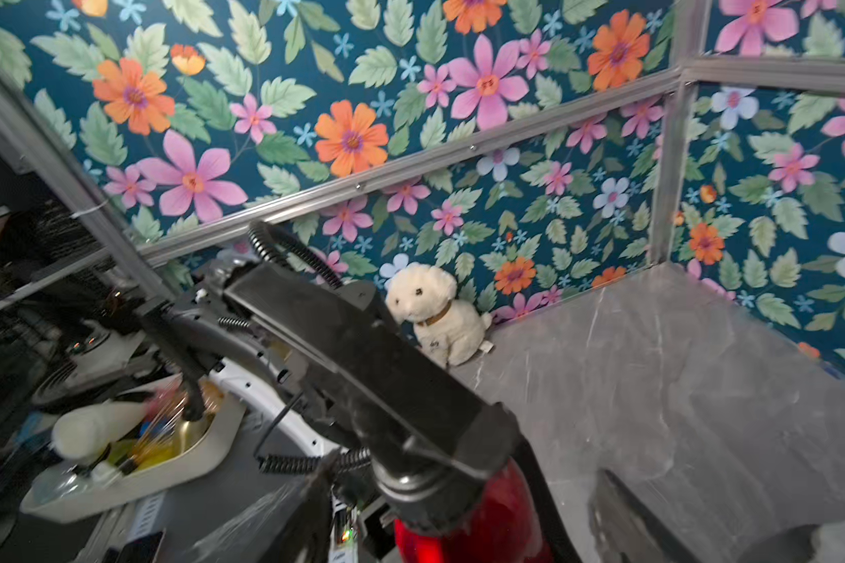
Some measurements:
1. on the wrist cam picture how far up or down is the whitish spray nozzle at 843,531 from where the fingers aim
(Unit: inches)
7.4 down
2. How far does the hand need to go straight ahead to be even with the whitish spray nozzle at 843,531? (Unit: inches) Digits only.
4.0
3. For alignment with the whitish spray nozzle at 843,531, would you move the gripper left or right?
right
